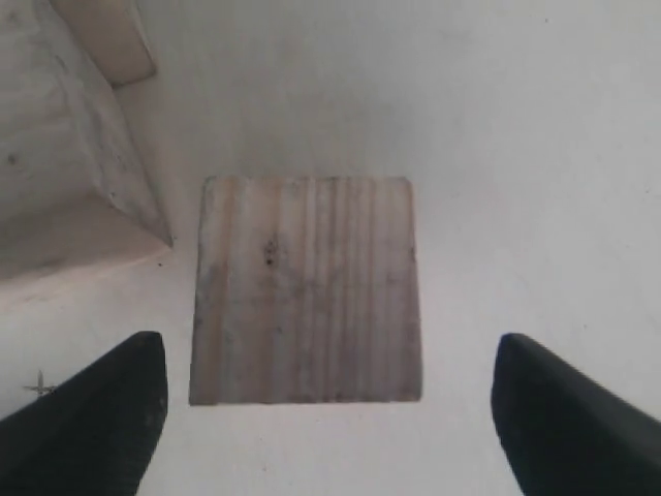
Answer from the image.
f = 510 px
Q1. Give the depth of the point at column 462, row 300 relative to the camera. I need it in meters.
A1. 0.161 meters

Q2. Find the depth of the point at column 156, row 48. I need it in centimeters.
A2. 17.8 centimeters

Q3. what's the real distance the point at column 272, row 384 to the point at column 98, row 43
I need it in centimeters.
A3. 11.3 centimeters

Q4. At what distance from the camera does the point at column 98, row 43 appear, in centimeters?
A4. 15.1 centimeters

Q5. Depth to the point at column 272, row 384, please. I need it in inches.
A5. 4.0 inches

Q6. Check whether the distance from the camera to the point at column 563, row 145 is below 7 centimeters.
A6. No

